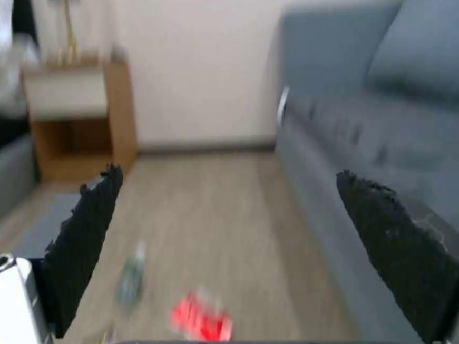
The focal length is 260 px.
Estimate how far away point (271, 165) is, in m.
1.365
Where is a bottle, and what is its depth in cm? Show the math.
Position in the image: (129, 288)
Edges: (120, 275), (142, 277)
Apparent span = sqrt((142 - 120)**2 + (277 - 275)**2) = 22 px
Actual span ~ 5.7 cm
Depth = focal length * actual span / apparent span = 260 * 5.7 / 22 = 67.4 cm
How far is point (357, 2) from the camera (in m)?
1.168
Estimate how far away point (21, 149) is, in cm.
114.2
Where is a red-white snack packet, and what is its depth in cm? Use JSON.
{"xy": [203, 321], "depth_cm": 59.6}
